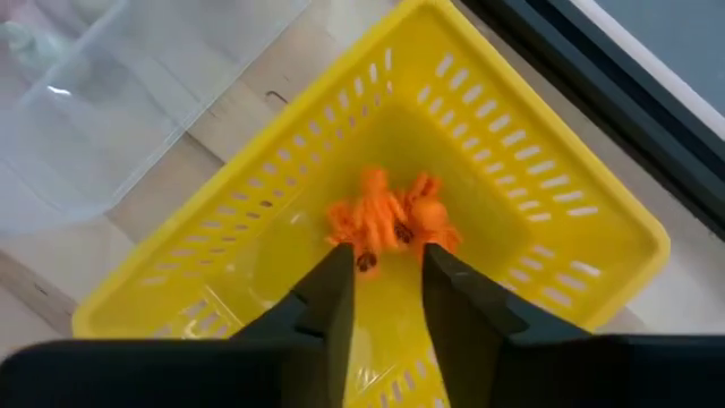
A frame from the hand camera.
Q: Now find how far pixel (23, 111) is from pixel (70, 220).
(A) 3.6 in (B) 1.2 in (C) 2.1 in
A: C
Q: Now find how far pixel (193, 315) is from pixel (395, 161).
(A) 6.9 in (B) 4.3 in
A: B
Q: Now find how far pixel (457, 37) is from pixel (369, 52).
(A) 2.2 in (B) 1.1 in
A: B
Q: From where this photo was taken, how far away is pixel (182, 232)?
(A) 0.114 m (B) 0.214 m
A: A
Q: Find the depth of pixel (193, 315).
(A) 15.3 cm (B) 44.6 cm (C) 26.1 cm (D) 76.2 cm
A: A
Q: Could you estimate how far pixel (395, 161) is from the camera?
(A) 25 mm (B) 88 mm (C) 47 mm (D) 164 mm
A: D
